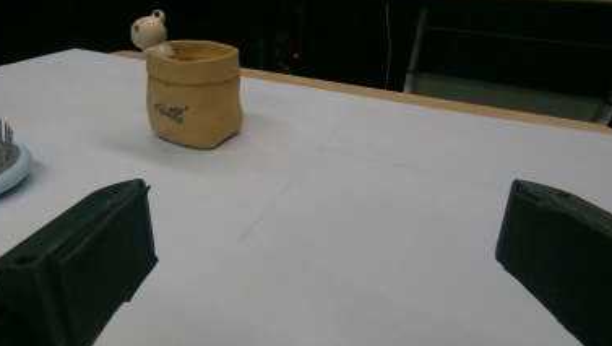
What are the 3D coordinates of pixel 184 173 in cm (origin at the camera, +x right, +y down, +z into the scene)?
(-9.6, 0.0, 27.4)

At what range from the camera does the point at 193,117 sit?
0.288 meters

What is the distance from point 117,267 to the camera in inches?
2.80

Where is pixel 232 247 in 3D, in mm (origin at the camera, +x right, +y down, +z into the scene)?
(-43, 44, 206)

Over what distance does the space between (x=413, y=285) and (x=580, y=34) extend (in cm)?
165.1

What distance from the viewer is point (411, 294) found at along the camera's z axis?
0.182 meters

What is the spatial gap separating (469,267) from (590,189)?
5.87 inches

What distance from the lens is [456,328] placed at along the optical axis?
0.166m

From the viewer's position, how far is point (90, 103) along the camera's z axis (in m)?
0.390

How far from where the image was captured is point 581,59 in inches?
55.42

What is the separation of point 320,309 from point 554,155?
0.274 m

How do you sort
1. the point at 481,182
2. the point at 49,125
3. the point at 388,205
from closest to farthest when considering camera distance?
the point at 388,205, the point at 481,182, the point at 49,125

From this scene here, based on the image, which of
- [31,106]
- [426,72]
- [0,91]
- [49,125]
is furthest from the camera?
[426,72]

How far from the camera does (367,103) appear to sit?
16.51 inches

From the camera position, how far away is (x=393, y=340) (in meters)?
0.160

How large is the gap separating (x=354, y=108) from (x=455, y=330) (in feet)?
0.924

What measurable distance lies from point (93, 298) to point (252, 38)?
170.4cm

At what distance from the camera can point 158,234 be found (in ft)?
0.698

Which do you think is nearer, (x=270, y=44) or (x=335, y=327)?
(x=335, y=327)

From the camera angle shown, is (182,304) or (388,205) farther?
(388,205)

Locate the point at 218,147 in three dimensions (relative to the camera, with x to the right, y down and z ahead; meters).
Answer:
(-0.078, -0.023, 0.313)

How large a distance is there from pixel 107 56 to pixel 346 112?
41.9 cm

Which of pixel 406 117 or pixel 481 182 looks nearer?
pixel 481 182
